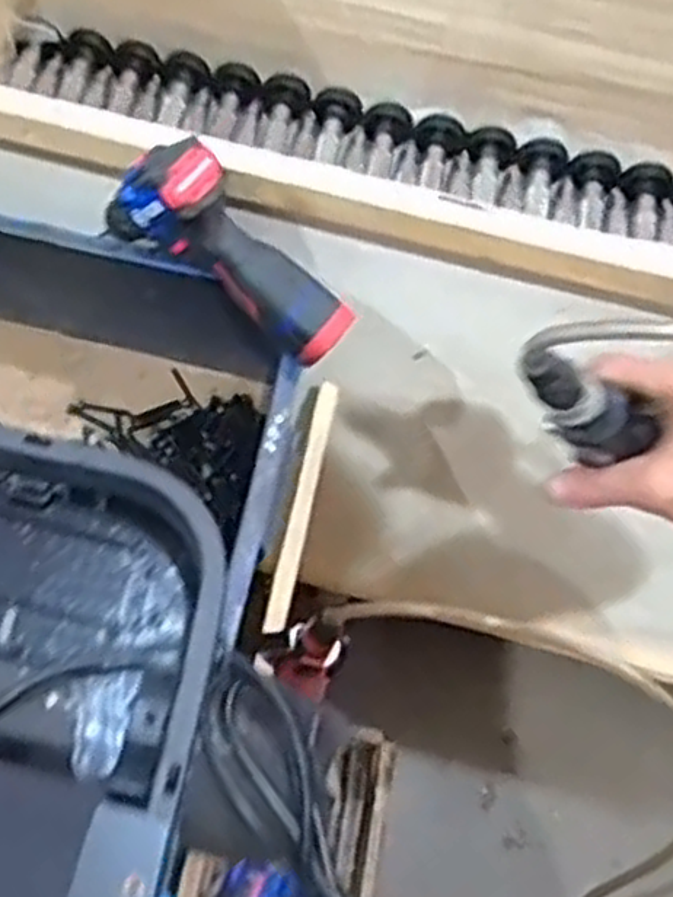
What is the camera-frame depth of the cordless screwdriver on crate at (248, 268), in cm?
79.9
